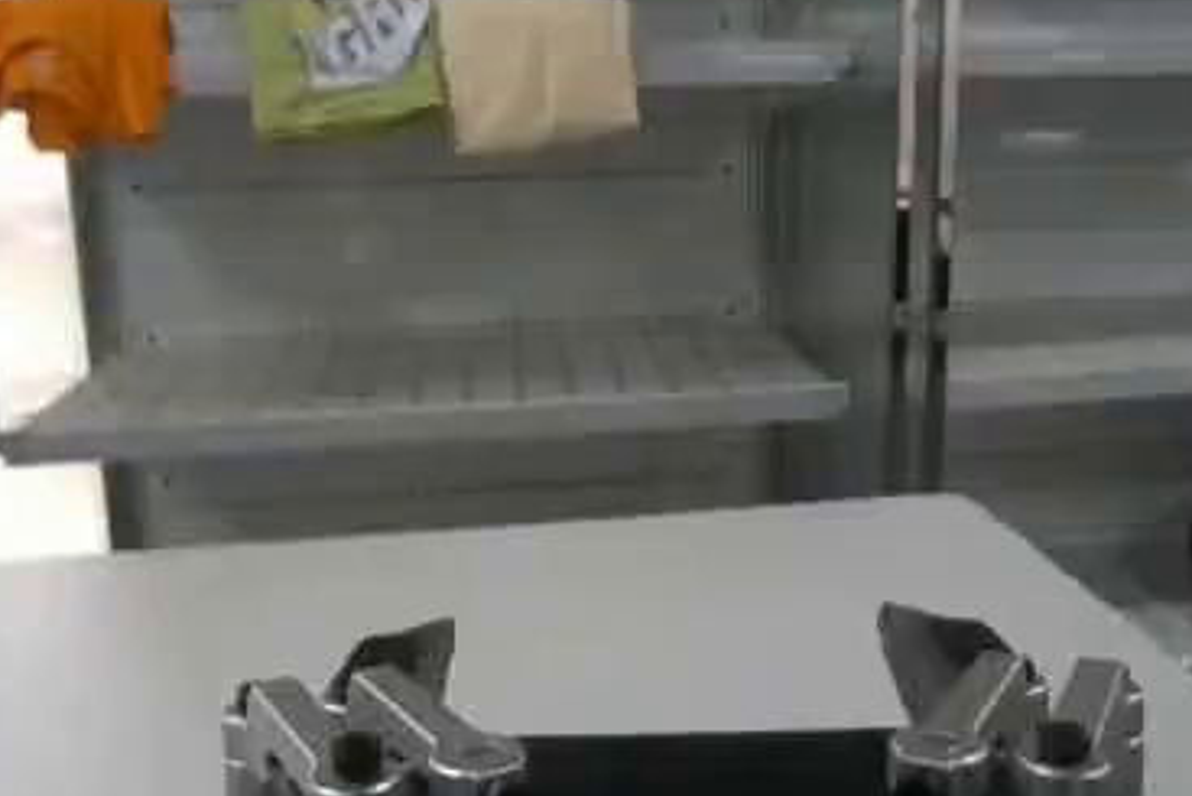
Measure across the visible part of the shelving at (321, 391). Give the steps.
Real span ≈ 86.2 cm
Edge pixels: (48, 407), (806, 364)
Span in the image = √((806 − 48)² + (407 − 364)²) = 759 px
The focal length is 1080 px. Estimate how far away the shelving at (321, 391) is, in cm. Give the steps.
Distance = focal length × real span ÷ span in the image = 1080 × 86.2 ÷ 759 = 122.7 cm
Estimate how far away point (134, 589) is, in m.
0.562
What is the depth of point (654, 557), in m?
0.591
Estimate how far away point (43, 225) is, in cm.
159.3
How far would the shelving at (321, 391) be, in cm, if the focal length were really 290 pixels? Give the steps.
Distance = focal length × real span ÷ span in the image = 290 × 86.2 ÷ 759 = 32.9 cm
